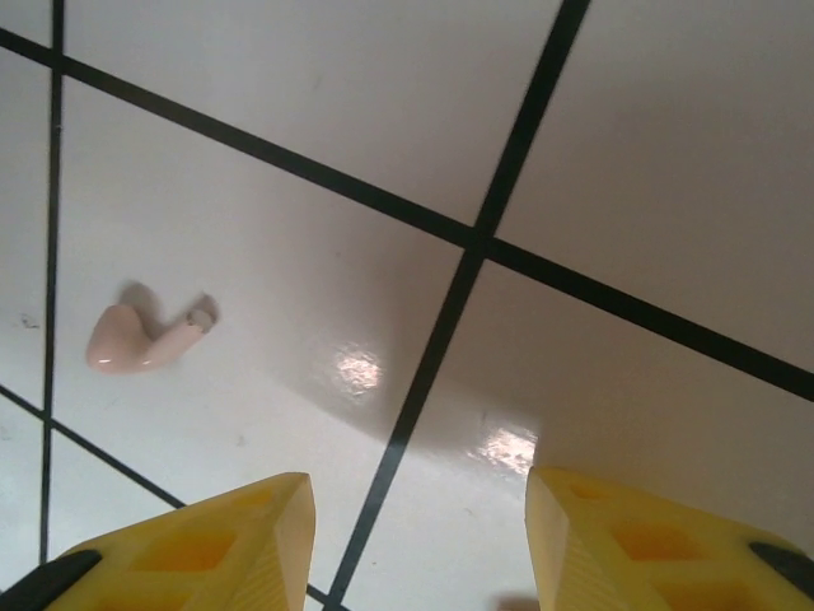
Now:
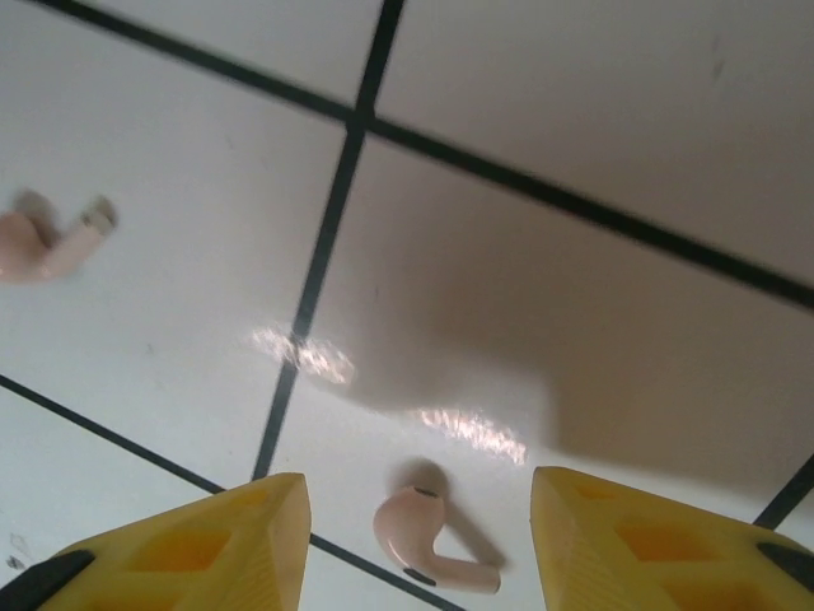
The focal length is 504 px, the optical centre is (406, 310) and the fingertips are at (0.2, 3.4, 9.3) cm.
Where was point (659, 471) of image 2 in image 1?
out of view
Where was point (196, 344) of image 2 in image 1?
[289, 440]
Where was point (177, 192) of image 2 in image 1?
[280, 297]
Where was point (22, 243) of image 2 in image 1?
[128, 335]
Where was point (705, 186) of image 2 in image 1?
out of view
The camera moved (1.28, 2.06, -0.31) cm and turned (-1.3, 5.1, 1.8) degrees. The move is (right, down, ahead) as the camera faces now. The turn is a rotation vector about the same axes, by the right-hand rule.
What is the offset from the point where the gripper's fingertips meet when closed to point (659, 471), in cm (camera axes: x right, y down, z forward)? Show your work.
In image 1: out of view, so can't triangulate
Estimated depth ≈ 9.8 cm
Right of the camera = (x − centre x) × depth / focal length = (659 − 406) × 9.8 / 504 = 4.9 cm
Down from the camera = (y − centre y) × depth / focal length = (471 − 310) × 9.8 / 504 = 3.1 cm
From the fingertips = (right, down, depth) − fingertips = (4.9, 3.1, 9.8) − (0.2, 3.4, 9.3) = (4.7, -0.3, 0.5) cm
If I closed now, would that point be between the fingertips? maybe
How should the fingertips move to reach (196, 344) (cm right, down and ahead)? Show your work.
In image 1: (289, 440)
Lens distortion: small
Corrected for the turn = (289, 440) rotated by (1.3, -5.1, -1.8) degrees = (246, 435)
Disparity in y = 435 − 344 = 91 px
Pixels from centre = 435 − 310 = 125 px
Depth = (focal length × move down − pixels from centre × move ahead) / disparity = (504 × 2.06 − 125 × (-0.31)) / 91 = (1038.24 − (-38.75)) / 91 = 1076.99 / 91 = 11.8 cm
Right of the camera = (x − centre x) × depth / focal length = (196 − 406) × 11.8 / 504 = -4.9 cm
Down from the camera = (y − centre y) × depth / focal length = (344 − 310) × 11.8 / 504 = 0.8 cm
From the fingertips = (right, down, depth) − fingertips = (-4.9, 0.8, 11.8) − (0.2, 3.4, 9.3) = (-5.1, -2.6, 2.5) cm
If I closed now, would that point be between the fingertips? no
